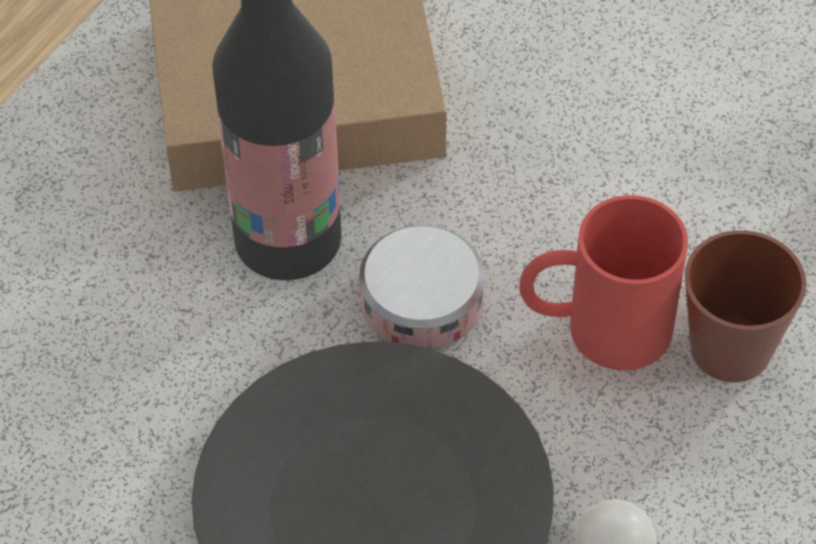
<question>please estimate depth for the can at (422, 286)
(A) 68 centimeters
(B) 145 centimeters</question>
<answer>(B) 145 centimeters</answer>
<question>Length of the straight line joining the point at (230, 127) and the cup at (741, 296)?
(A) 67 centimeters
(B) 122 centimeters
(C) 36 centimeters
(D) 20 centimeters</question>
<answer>(C) 36 centimeters</answer>
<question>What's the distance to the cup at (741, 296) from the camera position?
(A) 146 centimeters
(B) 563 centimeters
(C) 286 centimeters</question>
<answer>(A) 146 centimeters</answer>
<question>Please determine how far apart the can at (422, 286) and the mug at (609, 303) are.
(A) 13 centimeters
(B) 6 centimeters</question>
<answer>(A) 13 centimeters</answer>
